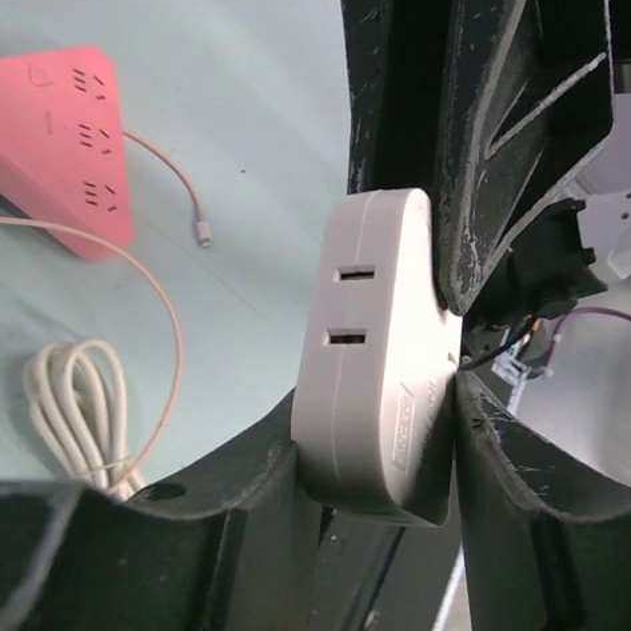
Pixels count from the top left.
If you cut the picture in two and binned the half without the pink power strip, which half, left or right, did you bin? -> right
With x increasing toward the image's left edge, which of the adapter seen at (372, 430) or the pink power strip has the smaller x? -> the adapter
If objects were handed over in order from the top of the image to the bottom, which of the pink power strip or the adapter would be handed over last? -> the adapter
With only the camera's flash lighting them and equally reflective surfaces, which should I tell someone will look brighter, the adapter or the pink power strip? -> the adapter
